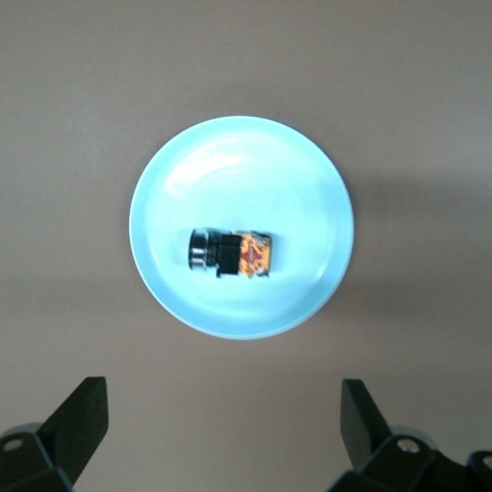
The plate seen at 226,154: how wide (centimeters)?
19
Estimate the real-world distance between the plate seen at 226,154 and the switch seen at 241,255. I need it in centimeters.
9
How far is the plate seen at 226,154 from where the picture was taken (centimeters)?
33
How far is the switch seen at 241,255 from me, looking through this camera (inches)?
13
